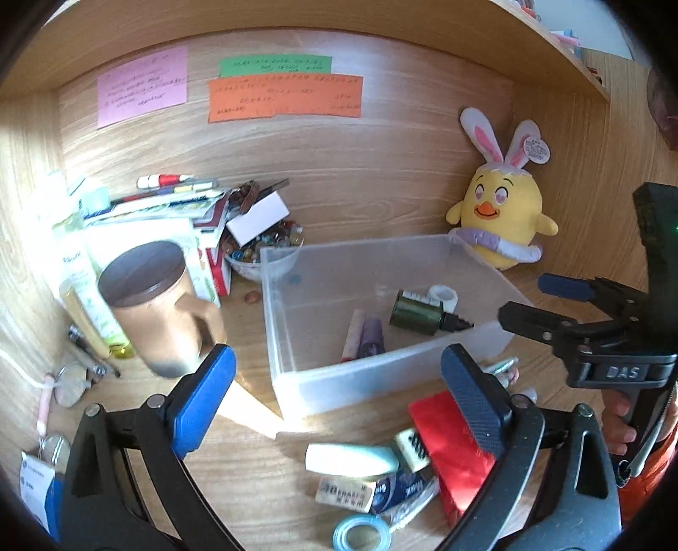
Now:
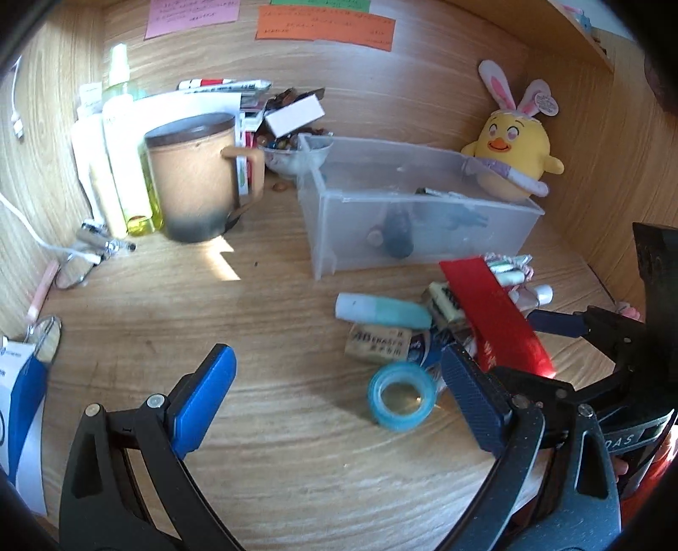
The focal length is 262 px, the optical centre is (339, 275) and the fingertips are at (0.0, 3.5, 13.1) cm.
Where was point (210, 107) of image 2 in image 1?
[162, 236]
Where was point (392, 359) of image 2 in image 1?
[355, 509]
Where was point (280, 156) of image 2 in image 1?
[247, 268]
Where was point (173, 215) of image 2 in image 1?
[146, 358]
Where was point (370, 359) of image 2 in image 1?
[338, 507]
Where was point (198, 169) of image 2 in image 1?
[158, 324]
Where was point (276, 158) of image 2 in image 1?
[244, 269]
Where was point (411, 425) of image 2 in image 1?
out of view
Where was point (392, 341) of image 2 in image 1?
[355, 494]
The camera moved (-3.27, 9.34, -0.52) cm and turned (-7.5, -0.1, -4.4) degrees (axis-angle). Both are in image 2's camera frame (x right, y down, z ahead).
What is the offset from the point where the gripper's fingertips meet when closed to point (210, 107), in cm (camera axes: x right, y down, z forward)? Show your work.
Same point in image 1: (162, 236)
Lens distortion: too large to triangulate
Depth ≈ 20.0 cm
Right of the camera ≈ -13.0 cm
Down from the camera ≈ -16.9 cm
Offset = (right, down, depth) - fingertips = (-13.0, -16.9, 20.0) - (0.0, 3.5, 13.1) = (-13.0, -20.4, 6.9) cm
Is that point where the fingertips would close? no
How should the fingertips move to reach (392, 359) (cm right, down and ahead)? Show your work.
Same point in image 1: (355, 509)
Lens distortion: too large to triangulate
Depth ≈ 15.1 cm
Right of the camera ≈ 3.2 cm
Down from the camera ≈ 5.1 cm
Offset = (right, down, depth) - fingertips = (3.2, 5.1, 15.1) - (0.0, 3.5, 13.1) = (3.2, 1.6, 2.0) cm
Is that point where the fingertips would close? no
